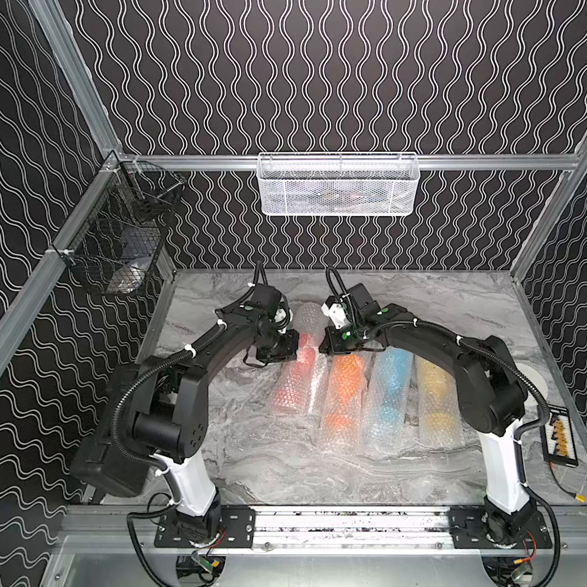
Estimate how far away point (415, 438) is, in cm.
88.3
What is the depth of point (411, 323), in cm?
66.1
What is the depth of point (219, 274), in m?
1.23
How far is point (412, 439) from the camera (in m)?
0.88
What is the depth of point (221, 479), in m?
0.83
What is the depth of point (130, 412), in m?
0.50
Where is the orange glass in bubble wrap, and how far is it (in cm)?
(341, 429), 81.1 cm
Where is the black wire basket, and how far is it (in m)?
(113, 240), 0.952 m
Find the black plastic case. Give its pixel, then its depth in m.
(107, 465), 0.667 m
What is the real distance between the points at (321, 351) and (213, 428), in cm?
32.6
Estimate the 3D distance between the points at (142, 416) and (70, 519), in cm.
52.0
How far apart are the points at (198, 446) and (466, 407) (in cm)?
40.8
